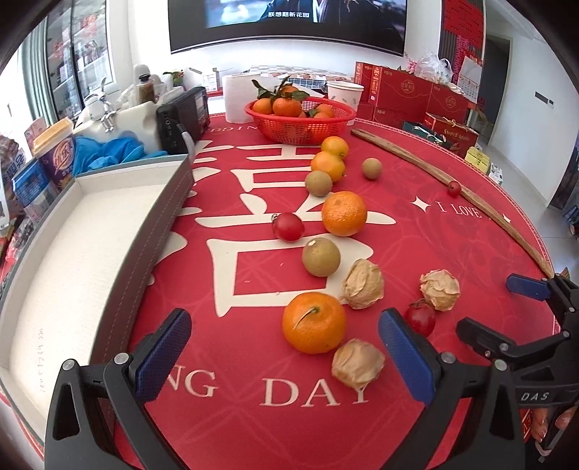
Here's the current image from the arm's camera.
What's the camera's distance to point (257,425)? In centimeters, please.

9

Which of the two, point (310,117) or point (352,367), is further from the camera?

point (310,117)

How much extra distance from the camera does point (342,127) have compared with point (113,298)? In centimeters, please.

18

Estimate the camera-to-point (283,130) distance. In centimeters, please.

26

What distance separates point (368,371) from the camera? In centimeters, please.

9

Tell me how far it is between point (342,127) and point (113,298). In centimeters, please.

32

